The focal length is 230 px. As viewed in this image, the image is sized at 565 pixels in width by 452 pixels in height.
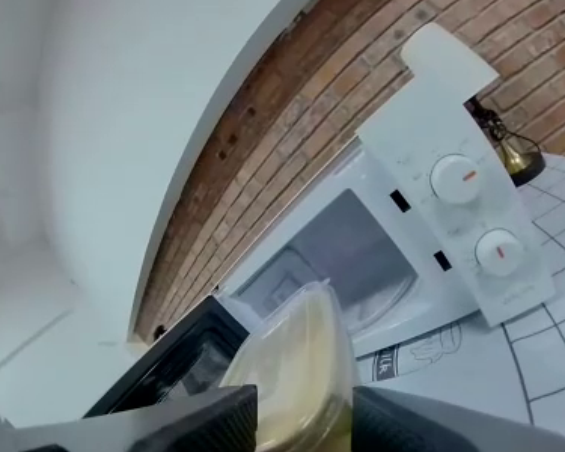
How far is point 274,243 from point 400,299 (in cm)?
19.6

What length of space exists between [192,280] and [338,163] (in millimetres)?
1206

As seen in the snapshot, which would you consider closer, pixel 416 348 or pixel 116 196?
pixel 416 348

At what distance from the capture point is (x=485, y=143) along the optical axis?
14.0 centimetres

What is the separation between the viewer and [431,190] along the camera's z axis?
17.1 cm

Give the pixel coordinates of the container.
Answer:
(294,389)

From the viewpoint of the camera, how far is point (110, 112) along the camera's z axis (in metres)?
0.850

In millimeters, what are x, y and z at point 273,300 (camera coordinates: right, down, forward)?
(-21, 163, 481)

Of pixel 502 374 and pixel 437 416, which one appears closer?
pixel 437 416

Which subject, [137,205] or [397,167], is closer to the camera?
[397,167]

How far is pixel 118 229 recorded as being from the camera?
1129mm

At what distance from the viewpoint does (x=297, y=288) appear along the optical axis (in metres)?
0.558

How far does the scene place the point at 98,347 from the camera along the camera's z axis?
1.846 meters

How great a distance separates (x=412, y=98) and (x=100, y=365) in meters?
2.936

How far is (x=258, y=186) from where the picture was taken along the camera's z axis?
835 millimetres

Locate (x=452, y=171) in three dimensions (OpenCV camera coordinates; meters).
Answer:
(0.128, -0.048, 0.152)

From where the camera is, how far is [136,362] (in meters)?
0.260

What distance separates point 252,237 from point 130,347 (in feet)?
7.404
